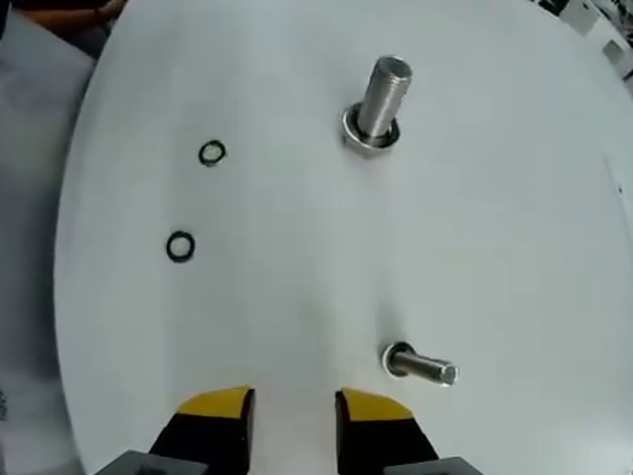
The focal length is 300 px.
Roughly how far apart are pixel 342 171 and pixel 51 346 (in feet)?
0.785

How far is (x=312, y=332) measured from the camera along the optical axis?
0.151 m

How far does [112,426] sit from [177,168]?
0.170 m

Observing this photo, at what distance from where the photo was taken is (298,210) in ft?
0.553

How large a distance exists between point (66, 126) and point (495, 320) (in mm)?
363

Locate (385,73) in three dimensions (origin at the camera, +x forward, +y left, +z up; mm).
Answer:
(123, -34, 78)

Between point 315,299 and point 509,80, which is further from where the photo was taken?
point 509,80

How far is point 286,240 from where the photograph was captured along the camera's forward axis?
0.536 ft

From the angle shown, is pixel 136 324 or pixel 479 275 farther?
pixel 479 275

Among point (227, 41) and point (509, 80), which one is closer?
point (227, 41)

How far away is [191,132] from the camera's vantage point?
7.02 inches

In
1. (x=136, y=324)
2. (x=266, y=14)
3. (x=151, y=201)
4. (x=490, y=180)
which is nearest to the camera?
(x=136, y=324)

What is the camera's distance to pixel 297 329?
0.151 metres

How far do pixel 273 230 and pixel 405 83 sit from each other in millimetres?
105

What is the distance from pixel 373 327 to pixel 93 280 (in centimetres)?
17.2

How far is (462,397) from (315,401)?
3.62 inches

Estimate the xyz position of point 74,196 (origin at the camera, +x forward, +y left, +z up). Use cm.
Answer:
(15.9, 17.0, 3.4)

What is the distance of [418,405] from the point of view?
0.473 ft

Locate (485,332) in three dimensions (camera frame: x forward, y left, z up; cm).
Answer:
(15.9, -10.8, -5.7)

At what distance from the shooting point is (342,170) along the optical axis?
0.586 feet

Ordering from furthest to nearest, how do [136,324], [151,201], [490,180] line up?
[490,180] → [151,201] → [136,324]

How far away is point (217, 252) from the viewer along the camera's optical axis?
6.22 inches

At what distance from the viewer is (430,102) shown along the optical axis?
0.670 ft
